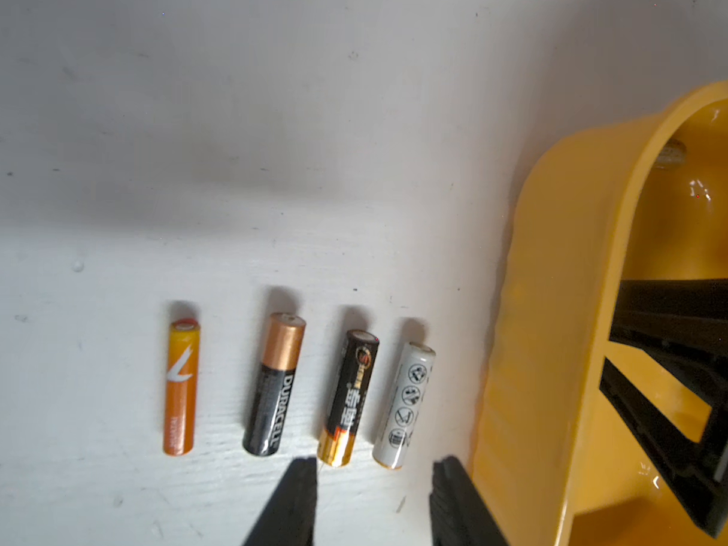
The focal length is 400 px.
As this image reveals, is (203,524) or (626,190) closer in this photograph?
(626,190)

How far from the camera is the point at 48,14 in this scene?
4.64 inches

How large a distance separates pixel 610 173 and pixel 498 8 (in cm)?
8.5

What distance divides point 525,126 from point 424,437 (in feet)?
0.463

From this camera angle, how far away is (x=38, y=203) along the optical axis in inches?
5.01

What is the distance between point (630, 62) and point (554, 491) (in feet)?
0.602

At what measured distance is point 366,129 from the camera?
15.3 centimetres

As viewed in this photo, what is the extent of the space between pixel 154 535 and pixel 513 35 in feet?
0.772

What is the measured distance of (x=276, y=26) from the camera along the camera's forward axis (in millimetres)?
136

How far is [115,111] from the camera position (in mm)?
128

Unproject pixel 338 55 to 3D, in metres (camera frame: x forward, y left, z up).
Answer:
(0.145, 0.009, 0.075)

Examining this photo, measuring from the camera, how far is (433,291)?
17.7cm

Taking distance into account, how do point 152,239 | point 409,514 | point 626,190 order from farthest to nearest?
point 409,514, point 152,239, point 626,190

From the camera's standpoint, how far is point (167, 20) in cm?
12.7

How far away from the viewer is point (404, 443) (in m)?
0.172

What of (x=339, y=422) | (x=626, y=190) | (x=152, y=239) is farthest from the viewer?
(x=339, y=422)

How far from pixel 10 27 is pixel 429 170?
0.462 feet

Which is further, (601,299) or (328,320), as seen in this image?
(328,320)

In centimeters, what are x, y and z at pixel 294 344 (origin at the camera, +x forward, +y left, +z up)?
(14.9, 2.5, -2.4)

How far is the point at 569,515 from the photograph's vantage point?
0.439 ft

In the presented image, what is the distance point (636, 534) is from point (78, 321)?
0.306 meters

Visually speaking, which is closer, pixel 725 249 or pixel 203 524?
pixel 203 524

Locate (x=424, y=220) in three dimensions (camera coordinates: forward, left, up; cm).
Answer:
(16.8, -2.6, 2.1)
